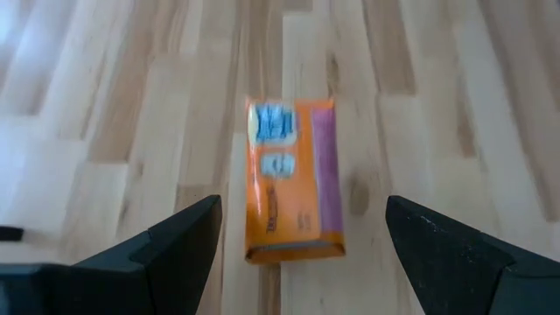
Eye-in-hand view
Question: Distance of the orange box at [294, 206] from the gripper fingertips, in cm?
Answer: 0.5 cm.

